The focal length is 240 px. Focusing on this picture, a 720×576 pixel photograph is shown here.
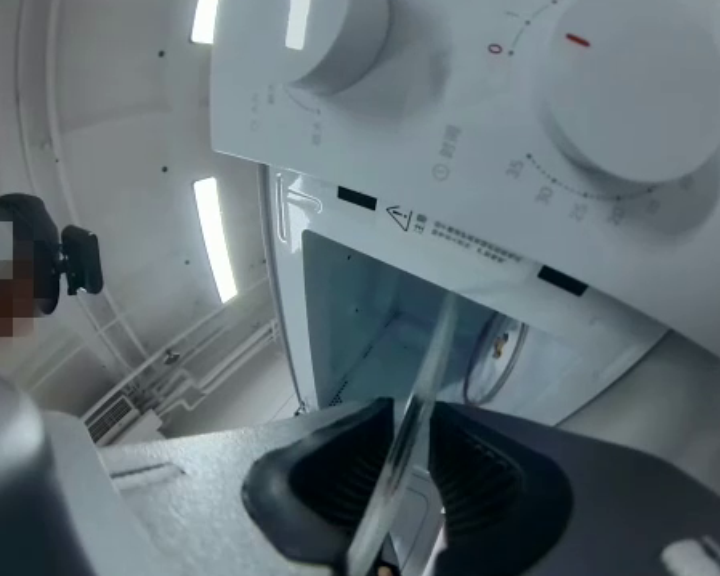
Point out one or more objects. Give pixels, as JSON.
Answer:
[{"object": "control panel", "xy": [533, 90]}]

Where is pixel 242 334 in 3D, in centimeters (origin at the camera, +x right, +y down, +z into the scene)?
(-155.6, 60.7, 313.9)

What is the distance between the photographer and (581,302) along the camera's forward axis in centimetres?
8.0

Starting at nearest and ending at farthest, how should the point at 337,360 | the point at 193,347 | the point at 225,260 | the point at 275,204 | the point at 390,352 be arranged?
the point at 275,204 → the point at 337,360 → the point at 390,352 → the point at 225,260 → the point at 193,347

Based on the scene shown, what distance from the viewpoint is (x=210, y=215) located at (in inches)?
70.37

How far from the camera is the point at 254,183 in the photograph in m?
2.96

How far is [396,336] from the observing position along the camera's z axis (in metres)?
0.46

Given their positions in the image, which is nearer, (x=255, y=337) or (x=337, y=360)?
(x=337, y=360)

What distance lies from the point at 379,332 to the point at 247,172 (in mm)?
3138

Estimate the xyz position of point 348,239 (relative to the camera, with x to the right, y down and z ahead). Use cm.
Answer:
(-0.6, -2.6, 13.2)

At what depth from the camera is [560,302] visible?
0.282 feet

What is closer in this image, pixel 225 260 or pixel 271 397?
pixel 225 260

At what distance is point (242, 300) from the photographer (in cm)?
348.0

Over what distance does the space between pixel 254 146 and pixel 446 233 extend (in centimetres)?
9.7

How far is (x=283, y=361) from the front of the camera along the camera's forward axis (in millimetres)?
3298

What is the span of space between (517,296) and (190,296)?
345.9cm

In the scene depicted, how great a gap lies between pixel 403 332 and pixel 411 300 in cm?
6.7

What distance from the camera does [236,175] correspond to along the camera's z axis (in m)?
2.69
